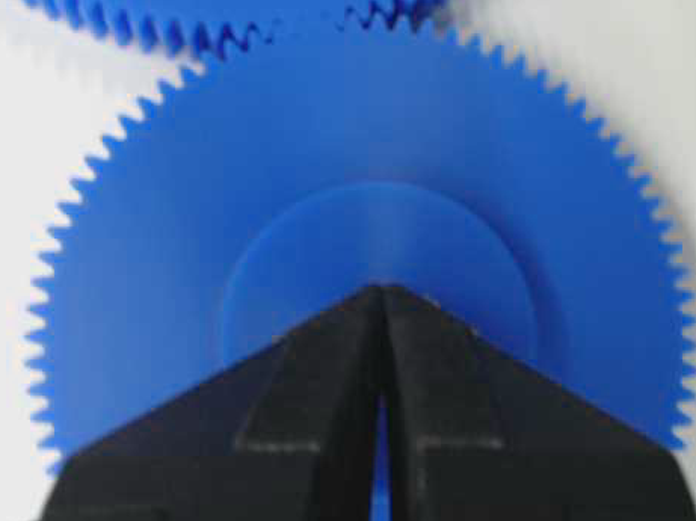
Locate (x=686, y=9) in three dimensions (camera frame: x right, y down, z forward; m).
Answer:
(0.068, -0.050, 0.196)

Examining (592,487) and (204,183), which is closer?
(592,487)

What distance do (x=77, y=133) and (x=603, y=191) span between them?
100 mm

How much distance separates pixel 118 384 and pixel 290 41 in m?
0.069

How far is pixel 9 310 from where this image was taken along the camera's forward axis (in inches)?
7.53

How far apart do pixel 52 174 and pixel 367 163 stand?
62 mm

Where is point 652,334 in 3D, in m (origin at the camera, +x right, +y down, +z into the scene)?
(0.055, 0.013, 0.176)

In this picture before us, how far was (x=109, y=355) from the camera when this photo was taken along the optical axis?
0.177 metres

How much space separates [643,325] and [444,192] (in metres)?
0.044

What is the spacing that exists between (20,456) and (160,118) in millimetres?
71

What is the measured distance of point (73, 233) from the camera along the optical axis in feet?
0.584

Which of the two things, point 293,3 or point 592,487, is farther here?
point 293,3

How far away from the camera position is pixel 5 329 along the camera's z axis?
0.191 meters

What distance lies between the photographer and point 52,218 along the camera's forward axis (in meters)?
0.192

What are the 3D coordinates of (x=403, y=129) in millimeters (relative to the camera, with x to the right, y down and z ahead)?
(10, -24, 178)

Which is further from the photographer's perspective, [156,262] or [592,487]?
[156,262]

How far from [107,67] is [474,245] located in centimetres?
7.9

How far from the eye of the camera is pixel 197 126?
0.586 ft

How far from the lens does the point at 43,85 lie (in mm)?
193

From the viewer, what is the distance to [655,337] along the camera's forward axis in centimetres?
17.6

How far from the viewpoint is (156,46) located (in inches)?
7.44
